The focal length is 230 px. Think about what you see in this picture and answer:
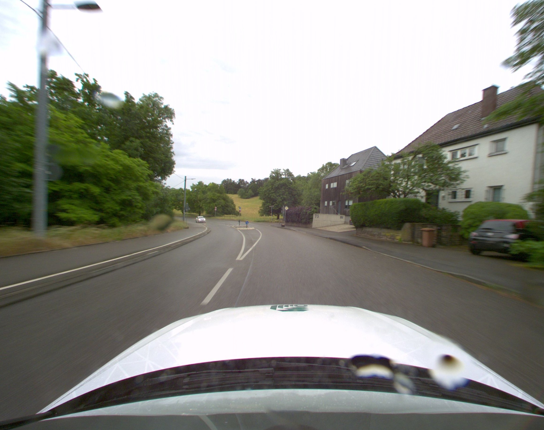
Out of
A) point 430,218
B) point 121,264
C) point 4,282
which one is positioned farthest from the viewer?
point 430,218

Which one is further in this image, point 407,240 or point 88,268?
point 407,240

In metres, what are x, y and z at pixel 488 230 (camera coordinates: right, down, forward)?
(8.08, 0.56, 7.97)

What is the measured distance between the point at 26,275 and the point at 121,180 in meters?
12.9

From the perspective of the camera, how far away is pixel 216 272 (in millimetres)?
6654

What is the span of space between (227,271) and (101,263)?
152 inches

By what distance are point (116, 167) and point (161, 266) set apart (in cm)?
930

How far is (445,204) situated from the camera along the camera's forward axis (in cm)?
1601

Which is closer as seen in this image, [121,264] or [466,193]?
[121,264]

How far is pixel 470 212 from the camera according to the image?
36.8ft

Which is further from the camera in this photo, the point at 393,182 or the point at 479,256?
the point at 393,182

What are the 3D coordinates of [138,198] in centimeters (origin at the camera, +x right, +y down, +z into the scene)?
(-846, -102, 1513)

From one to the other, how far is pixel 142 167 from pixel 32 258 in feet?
36.3

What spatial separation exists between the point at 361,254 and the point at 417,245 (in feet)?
12.7

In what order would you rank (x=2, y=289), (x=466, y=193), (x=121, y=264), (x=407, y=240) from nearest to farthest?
(x=2, y=289), (x=121, y=264), (x=407, y=240), (x=466, y=193)

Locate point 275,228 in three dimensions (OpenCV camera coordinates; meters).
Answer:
(0.61, 1.87, 30.84)

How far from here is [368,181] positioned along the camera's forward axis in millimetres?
14160

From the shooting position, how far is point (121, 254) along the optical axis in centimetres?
884

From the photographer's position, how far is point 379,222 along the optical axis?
1455cm

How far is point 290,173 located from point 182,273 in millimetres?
53621

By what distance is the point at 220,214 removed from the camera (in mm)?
77311

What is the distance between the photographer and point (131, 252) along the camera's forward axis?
9224 millimetres

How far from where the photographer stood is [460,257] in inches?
298
